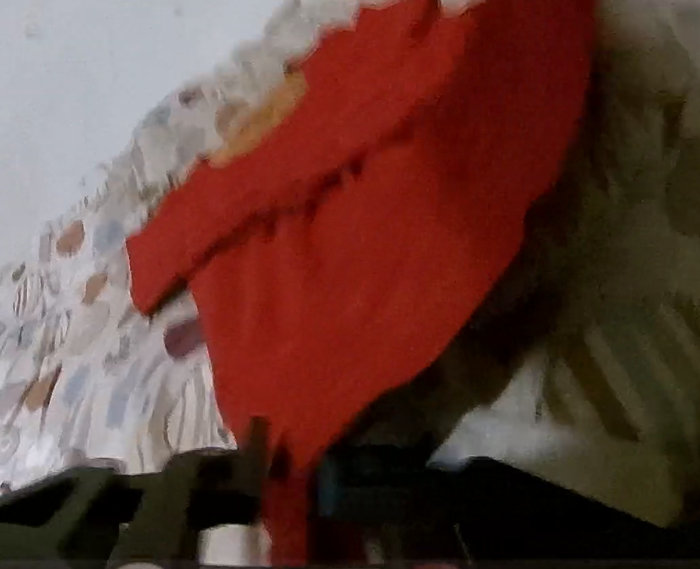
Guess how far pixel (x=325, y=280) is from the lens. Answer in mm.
approximately 252 millimeters
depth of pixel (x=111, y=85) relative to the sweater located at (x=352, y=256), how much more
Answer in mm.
approximately 1119 millimeters
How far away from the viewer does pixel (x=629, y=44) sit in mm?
approximately 197 millimeters
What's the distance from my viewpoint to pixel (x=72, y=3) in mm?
approximately 1234 millimeters
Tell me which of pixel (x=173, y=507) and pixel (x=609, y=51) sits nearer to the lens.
pixel (x=173, y=507)
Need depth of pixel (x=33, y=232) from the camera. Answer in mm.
approximately 1420 millimeters
